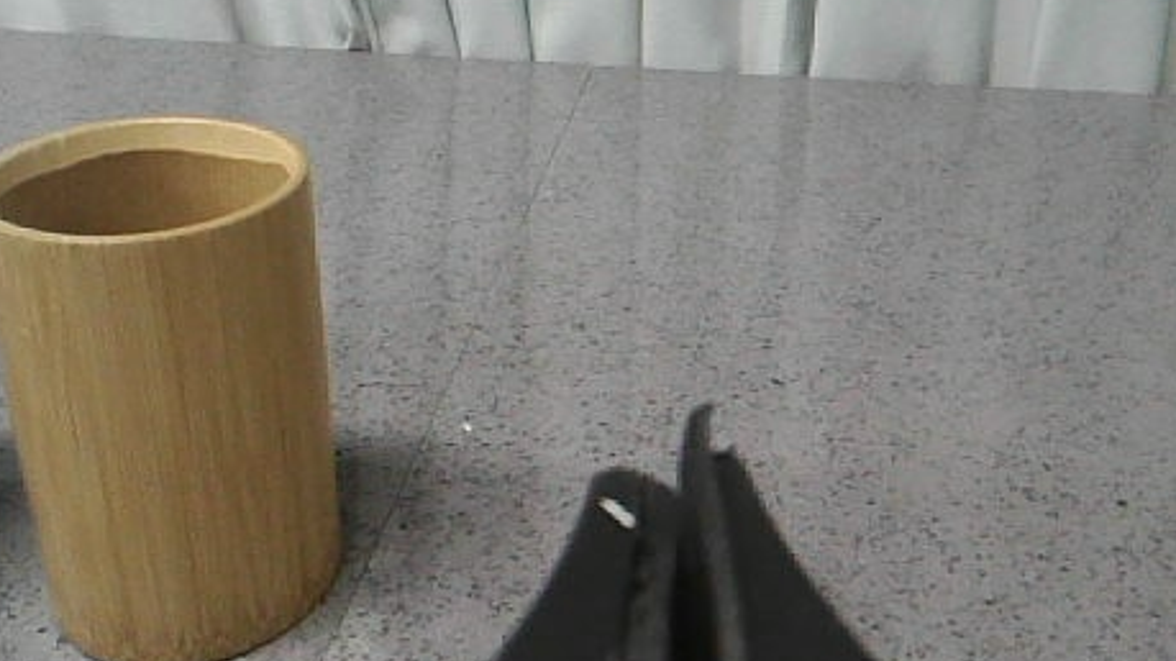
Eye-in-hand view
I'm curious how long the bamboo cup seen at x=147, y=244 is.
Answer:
5.9 inches
